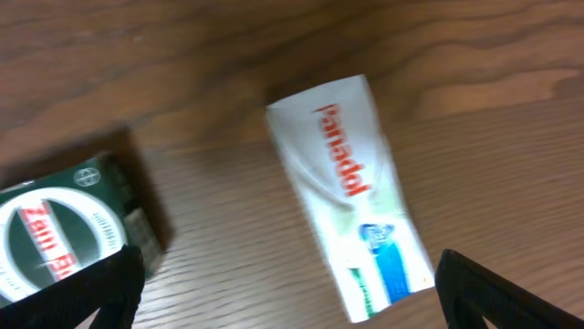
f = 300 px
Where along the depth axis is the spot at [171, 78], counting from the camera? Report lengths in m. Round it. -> approx. 0.16 m
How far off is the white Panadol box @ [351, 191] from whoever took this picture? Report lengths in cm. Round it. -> approx. 14 cm
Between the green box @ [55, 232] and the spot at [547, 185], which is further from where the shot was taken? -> the spot at [547, 185]
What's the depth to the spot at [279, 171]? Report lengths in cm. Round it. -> approx. 17 cm
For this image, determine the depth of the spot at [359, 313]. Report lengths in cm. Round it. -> approx. 16 cm
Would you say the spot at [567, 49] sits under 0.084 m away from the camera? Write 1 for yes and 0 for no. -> 0
